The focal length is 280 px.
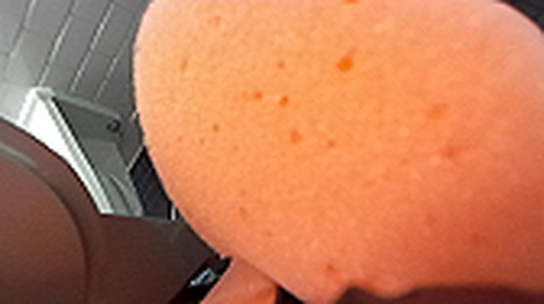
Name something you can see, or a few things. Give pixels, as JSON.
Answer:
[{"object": "orange-red sponge", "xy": [348, 147]}]

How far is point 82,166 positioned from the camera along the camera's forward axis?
0.60 metres
